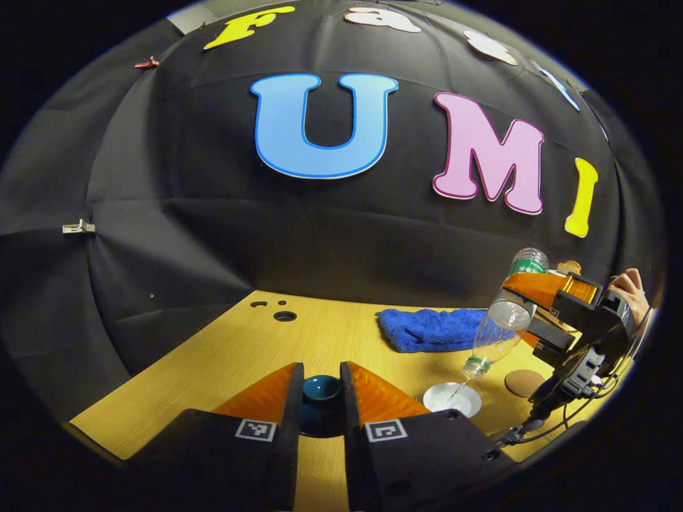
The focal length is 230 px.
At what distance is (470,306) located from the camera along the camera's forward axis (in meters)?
0.545

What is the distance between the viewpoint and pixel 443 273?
1.686 ft

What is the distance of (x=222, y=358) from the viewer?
28.9 centimetres

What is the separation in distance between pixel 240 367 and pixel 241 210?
379 millimetres

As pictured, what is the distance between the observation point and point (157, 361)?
0.227 metres

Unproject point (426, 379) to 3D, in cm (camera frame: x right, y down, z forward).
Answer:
(14.0, 21.7, 29.2)

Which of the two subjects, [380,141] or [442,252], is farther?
[442,252]

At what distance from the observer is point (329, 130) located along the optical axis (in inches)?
15.55

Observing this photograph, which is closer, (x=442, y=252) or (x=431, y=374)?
(x=431, y=374)

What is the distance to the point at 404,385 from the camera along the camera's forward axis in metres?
0.280

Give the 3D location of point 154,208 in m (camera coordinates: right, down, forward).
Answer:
(-0.483, -0.149, 0.436)

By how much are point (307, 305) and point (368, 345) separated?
0.222 meters

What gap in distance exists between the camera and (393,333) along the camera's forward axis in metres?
0.402

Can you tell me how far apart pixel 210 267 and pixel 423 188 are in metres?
0.573

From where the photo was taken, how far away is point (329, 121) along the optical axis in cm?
38.7

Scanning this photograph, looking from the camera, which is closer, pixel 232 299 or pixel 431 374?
pixel 431 374

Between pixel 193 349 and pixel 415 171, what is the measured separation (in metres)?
0.560

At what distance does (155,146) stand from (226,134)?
22.9 centimetres

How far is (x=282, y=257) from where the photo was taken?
1.762 ft

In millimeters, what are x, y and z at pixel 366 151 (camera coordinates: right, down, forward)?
(55, -236, 408)

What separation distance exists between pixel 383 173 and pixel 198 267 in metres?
0.535
